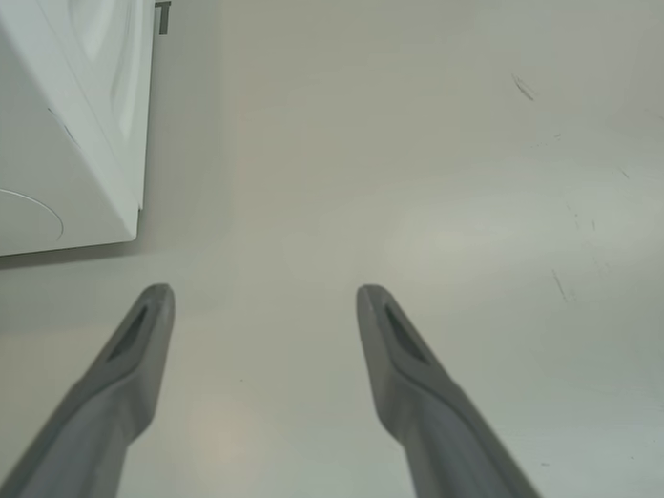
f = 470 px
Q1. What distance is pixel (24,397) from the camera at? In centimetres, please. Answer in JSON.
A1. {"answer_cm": 37.6}

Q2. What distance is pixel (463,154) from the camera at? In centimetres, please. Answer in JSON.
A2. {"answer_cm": 55.6}

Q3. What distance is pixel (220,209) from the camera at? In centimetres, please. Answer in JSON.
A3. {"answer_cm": 49.5}

